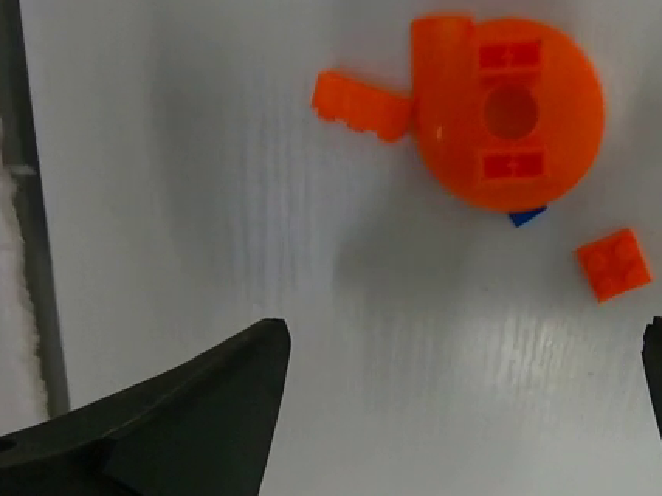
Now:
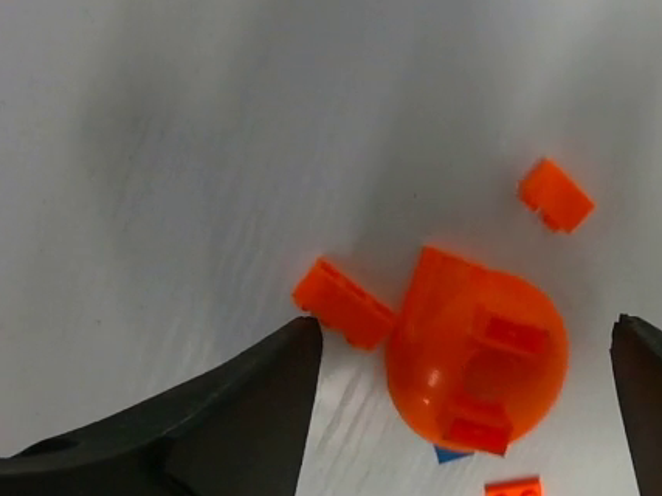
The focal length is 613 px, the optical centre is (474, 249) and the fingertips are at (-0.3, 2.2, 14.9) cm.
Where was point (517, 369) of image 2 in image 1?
[533, 92]
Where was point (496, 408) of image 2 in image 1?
[524, 133]
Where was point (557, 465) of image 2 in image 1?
[645, 214]
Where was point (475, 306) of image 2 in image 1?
[472, 51]
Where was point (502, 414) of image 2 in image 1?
[531, 136]
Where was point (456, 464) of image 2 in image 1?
[533, 225]
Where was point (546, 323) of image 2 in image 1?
[547, 38]
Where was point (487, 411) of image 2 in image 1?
[515, 139]
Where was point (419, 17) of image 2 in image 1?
out of view
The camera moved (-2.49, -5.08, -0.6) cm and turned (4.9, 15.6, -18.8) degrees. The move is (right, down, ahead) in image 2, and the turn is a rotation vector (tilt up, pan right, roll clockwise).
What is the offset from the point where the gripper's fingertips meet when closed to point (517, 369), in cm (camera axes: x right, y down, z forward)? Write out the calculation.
Match in image 1: (533, 92)
Lens distortion: small
Corrected for the turn = (533, 92) rotated by (-4.9, -15.6, 18.8) degrees = (407, 146)
Shift in y = 146 - 369 = -223 px
Pixels from centre = 146 - 249 = -103 px
Depth = (focal length * move down - pixels from centre * move ahead) / shift = (613 * (-5.08) - (-103) * (-0.6)) / (-223) = (-3114.04 - 61.8) / (-223) = -3175.84 / (-223) = 14.2 cm
Right of the camera = (x - centre x) * depth / focal length = (517 - 474) * 14.2 / 613 = 1.0 cm
Down from the camera = (y - centre y) * depth / focal length = (369 - 249) * 14.2 / 613 = 2.8 cm
Offset = (right, down, depth) - fingertips = (1.0, 2.8, 14.2) - (-0.3, 2.2, 14.9) = (1.3, 0.6, -0.7) cm
If I closed now, would that point be between the fingertips? yes
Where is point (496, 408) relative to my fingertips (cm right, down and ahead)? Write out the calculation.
Match in image 1: (524, 133)
Lens distortion: small
Corrected for the turn = (524, 133) rotated by (-4.9, -15.6, 18.8) degrees = (385, 180)
Shift in y = 180 - 408 = -228 px
Pixels from centre = 180 - 249 = -69 px
Depth = (focal length * move down - pixels from centre * move ahead) / shift = (613 * (-5.08) - (-69) * (-0.6)) / (-228) = (-3114.04 - 41.4) / (-228) = -3155.44 / (-228) = 13.8 cm
Right of the camera = (x - centre x) * depth / focal length = (496 - 474) * 13.8 / 613 = 0.5 cm
Down from the camera = (y - centre y) * depth / focal length = (408 - 249) * 13.8 / 613 = 3.6 cm
Offset = (right, down, depth) - fingertips = (0.5, 3.6, 13.8) - (-0.3, 2.2, 14.9) = (0.8, 1.4, -1.1) cm
If I closed now, would that point be between the fingertips? yes
